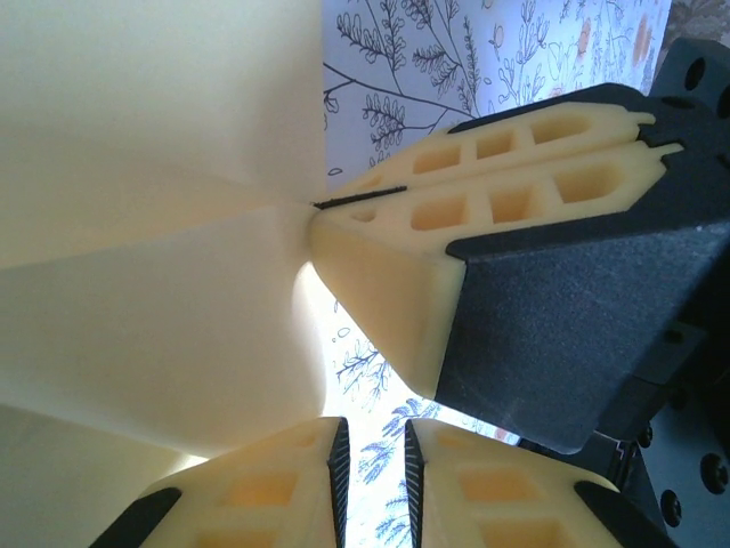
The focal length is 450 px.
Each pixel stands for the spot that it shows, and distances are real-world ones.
Tell me the distance between the spot at x=127, y=348 and the spot at x=609, y=209. I'd say 2.9 inches.
Who's farther from the camera here, the spot at x=212, y=137 or the spot at x=561, y=72? The more distant is the spot at x=561, y=72.
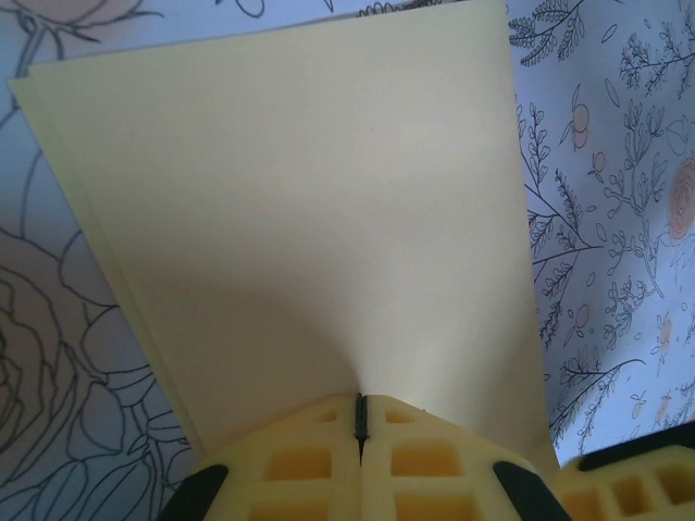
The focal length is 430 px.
Tell me the distance between the spot at x=520, y=54 and the spot at x=412, y=35. I'd say 1.5 inches.
Who's farther from the camera here, the spot at x=315, y=334 or the spot at x=520, y=54? The more distant is the spot at x=520, y=54.
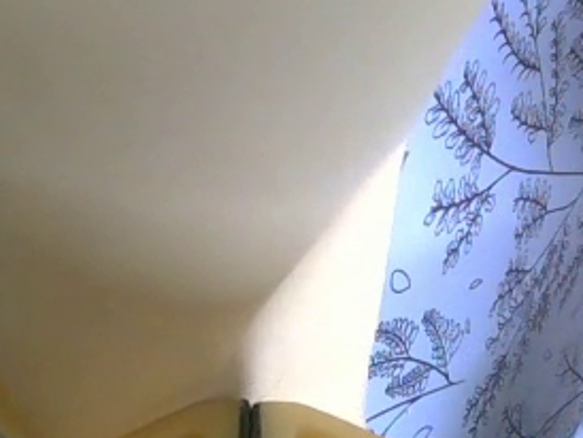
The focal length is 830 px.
Tell me the distance between the spot at x=184, y=145 and the spot at x=439, y=294. I'd say 2.8 inches.
Who's farther from the camera here, the spot at x=167, y=160 or the spot at x=369, y=75? The more distant is the spot at x=369, y=75.
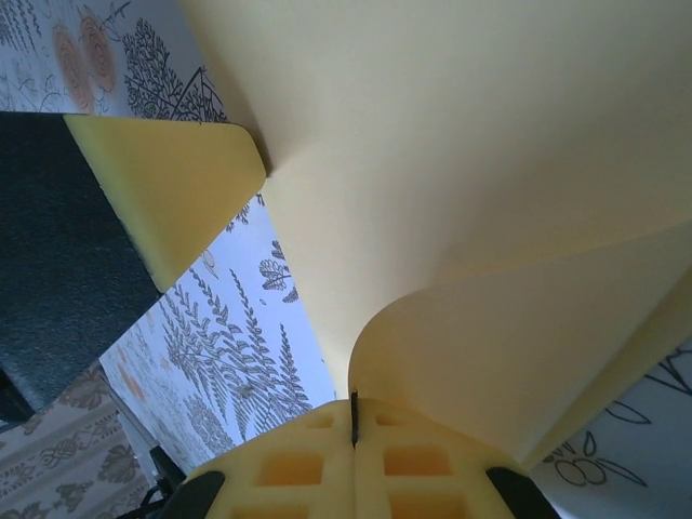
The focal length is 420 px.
Tell me the distance between the spot at x=81, y=167 and the spot at x=631, y=408. I'd say 3.8 inches.
